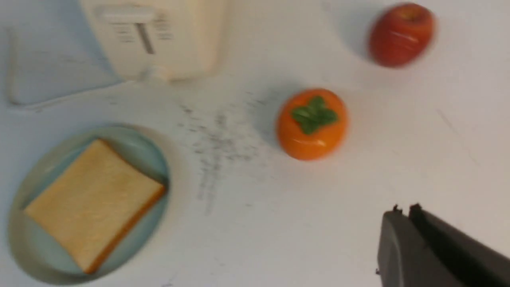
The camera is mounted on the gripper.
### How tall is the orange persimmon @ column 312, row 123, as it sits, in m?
0.060

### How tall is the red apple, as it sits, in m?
0.073

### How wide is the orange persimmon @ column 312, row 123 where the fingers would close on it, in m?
0.084

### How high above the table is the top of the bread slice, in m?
0.032

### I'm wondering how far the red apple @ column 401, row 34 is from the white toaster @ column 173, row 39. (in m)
0.263

